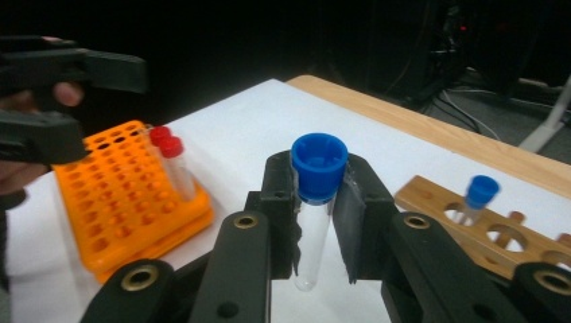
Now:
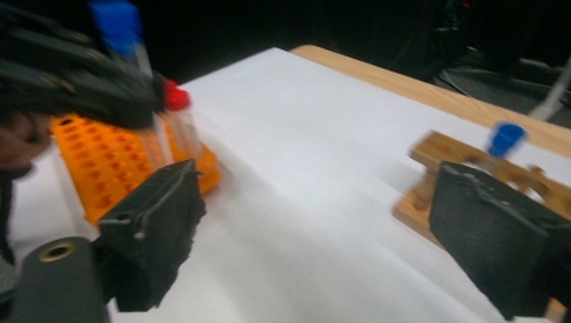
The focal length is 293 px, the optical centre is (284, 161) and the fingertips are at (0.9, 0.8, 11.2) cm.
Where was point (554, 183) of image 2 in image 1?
[530, 233]
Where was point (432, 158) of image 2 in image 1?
[414, 204]
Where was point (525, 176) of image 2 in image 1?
[505, 226]
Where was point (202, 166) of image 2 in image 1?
[195, 206]
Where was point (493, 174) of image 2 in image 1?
[474, 223]
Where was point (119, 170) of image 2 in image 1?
[116, 210]
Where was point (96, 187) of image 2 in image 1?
[93, 229]
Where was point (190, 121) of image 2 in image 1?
[183, 164]
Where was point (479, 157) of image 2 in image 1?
[462, 205]
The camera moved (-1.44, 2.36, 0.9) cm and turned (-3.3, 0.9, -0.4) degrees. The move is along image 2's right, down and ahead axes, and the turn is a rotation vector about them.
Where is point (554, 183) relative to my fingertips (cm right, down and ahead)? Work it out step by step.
In image 1: (530, 233)
Lens distortion: small
Without the rotation = (530, 233) rotated by (3.3, -0.9, 0.4) degrees = (519, 216)
Parallax in x = 519 - 554 = -35 px
Pixels from centre = 519 - 284 = 235 px
Depth = (focal length * move right - pixels from centre * move ahead) / parallax = (293 * (-1.44) - 235 * 0.9) / (-35) = (-421.92 - 211.5) / (-35) = -633.42 / (-35) = 18.1 cm
Right of the camera = (x - centre x) * depth / focal length = (554 - 284) * 18.1 / 293 = 16.7 cm
Down from the camera = (y - centre y) * depth / focal length = (183 - 161) * 18.1 / 293 = 1.4 cm
From the fingertips = (right, down, depth) - fingertips = (16.7, 1.4, 18.1) - (0.9, 0.8, 11.2) = (15.8, 0.6, 6.9) cm
Would closing now pinch that exact spot? no
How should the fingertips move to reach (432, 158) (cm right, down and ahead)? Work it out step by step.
In image 1: (414, 204)
Lens distortion: small
Without the rotation = (414, 204) rotated by (3.3, -0.9, 0.4) degrees = (407, 188)
Parallax in y = 188 - 158 = 30 px
Pixels from centre = 188 - 161 = 27 px
Depth = (focal length * move down - pixels from centre * move ahead) / parallax = (293 * 2.36 - 27 * 0.9) / 30 = (691.48 - 24.3) / 30 = 667.18 / 30 = 22.2 cm
Right of the camera = (x - centre x) * depth / focal length = (432 - 284) * 22.2 / 293 = 11.2 cm
Down from the camera = (y - centre y) * depth / focal length = (158 - 161) * 22.2 / 293 = -0.2 cm
From the fingertips = (right, down, depth) - fingertips = (11.2, -0.2, 22.2) - (0.9, 0.8, 11.2) = (10.3, -1.0, 11.0) cm
Would closing now pinch that exact spot? no
